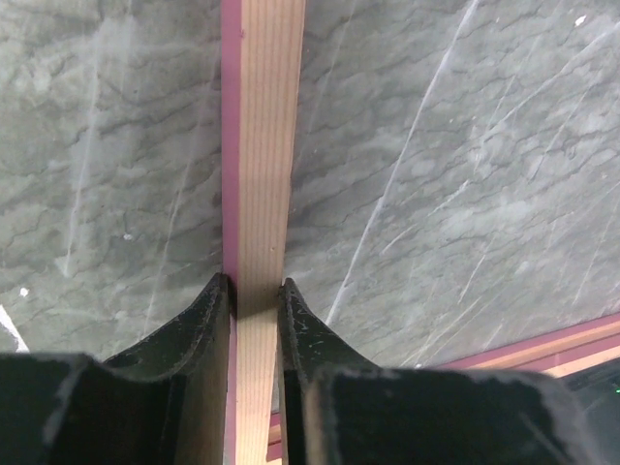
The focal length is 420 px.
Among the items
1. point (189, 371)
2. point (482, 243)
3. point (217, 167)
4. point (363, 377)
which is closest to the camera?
point (363, 377)

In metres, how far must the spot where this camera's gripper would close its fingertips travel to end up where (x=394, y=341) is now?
0.103

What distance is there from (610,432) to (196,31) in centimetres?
40.8

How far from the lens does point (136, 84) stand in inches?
4.18

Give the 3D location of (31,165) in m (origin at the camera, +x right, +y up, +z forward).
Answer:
(-0.074, 0.018, 0.105)

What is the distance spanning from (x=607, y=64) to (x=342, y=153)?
0.385 ft

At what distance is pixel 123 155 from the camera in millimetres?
114

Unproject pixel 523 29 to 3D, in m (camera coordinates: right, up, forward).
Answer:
(0.073, 0.069, 0.149)

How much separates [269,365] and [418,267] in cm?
13.4

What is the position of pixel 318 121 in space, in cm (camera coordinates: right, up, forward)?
(0.2, 3.5, 13.5)

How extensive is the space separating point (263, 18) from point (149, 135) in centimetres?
4.4

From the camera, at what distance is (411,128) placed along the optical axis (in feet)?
0.495

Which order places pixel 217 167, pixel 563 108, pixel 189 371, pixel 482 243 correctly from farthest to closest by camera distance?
pixel 482 243 > pixel 563 108 > pixel 217 167 > pixel 189 371

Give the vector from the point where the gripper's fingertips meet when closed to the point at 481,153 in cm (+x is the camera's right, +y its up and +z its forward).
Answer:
(8.7, 5.0, 2.4)

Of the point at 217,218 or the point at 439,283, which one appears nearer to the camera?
the point at 217,218

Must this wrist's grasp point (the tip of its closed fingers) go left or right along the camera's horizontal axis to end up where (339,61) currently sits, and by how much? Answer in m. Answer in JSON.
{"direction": "right", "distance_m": 0.027}

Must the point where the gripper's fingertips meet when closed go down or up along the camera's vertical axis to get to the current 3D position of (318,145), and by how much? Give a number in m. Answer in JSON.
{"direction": "up", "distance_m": 0.047}

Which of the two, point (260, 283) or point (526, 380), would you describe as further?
point (260, 283)

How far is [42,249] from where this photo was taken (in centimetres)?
11.8

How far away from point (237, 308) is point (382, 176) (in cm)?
7.9

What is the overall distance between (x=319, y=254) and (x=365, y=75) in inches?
2.67

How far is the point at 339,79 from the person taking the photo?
0.426ft

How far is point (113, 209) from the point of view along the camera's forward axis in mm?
121

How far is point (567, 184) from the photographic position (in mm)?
207

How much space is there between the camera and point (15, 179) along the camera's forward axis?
10.5 cm

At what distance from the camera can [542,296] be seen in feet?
0.846

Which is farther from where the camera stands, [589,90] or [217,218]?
[589,90]
